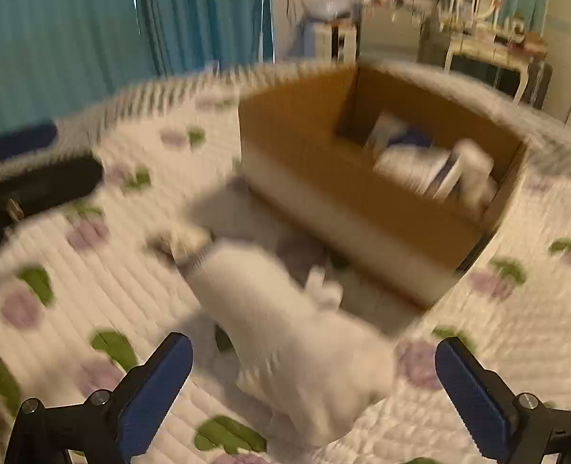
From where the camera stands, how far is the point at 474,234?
0.137m

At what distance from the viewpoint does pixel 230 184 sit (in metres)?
0.320

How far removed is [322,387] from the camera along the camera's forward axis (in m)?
0.122

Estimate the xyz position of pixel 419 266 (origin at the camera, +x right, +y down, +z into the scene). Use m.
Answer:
(0.089, 0.023, 0.181)

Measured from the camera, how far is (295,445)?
149 millimetres

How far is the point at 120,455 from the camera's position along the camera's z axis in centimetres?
4.5

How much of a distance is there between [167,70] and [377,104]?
2.108m

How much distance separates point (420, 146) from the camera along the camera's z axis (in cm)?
28.8

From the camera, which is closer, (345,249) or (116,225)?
(345,249)

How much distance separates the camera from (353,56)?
4.965 ft

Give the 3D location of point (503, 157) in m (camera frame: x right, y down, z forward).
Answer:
(0.223, -0.083, 0.236)

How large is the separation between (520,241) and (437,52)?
192.0 centimetres

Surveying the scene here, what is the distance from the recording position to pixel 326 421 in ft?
0.389

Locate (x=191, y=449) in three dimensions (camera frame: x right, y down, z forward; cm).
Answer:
(-6.7, 14.2, 14.8)

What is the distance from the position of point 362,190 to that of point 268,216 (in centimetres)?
12.3

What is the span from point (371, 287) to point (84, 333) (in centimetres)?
23.8

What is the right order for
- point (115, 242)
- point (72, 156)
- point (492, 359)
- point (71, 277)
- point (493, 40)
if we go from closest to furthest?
point (72, 156) < point (492, 359) < point (71, 277) < point (115, 242) < point (493, 40)

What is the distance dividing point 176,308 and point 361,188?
0.170 meters

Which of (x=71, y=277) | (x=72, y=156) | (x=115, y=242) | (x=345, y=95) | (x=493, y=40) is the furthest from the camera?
(x=493, y=40)

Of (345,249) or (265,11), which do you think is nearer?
(345,249)

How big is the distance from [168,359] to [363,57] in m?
1.900

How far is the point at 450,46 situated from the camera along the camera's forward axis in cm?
137.4
